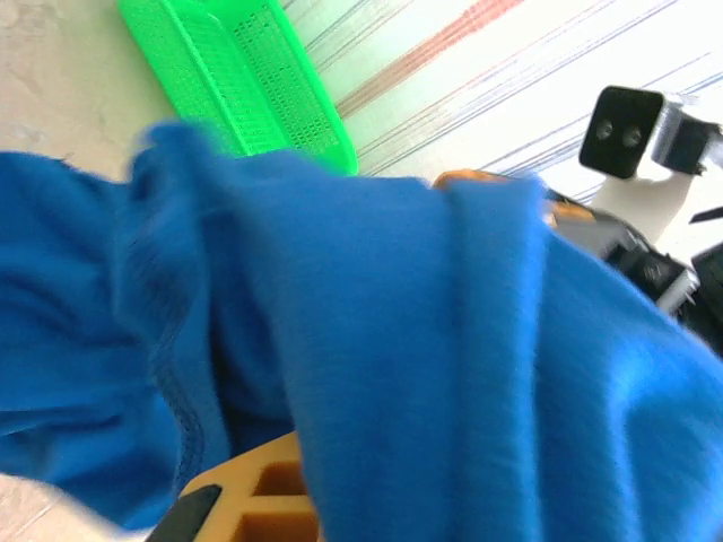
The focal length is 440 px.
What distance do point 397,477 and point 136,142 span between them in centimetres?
53.8

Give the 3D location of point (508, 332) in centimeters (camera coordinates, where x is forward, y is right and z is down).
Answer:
(6.0, 2.1, 0.9)

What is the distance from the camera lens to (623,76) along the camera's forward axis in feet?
1.862

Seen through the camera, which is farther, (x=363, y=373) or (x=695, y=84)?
(x=695, y=84)

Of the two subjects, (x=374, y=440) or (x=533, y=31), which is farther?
(x=533, y=31)

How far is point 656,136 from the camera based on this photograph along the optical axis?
19.7cm

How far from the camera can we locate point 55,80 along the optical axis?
1.471 ft

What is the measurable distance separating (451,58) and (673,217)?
0.531 meters

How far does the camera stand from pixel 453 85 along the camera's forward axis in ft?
2.156

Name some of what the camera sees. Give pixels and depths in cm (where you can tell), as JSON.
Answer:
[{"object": "t-shirt", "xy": [452, 361]}, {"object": "basket", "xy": [249, 79], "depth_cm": 71.2}]

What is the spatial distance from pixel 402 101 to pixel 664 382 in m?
0.692

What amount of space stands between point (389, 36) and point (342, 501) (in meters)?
0.731

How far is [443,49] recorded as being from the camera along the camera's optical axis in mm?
648

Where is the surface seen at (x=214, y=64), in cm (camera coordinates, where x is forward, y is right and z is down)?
(65.9, -21.5, -30.6)

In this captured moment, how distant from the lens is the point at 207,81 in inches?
19.17

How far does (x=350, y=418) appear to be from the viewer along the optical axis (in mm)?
59

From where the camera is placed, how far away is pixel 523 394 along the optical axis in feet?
0.186
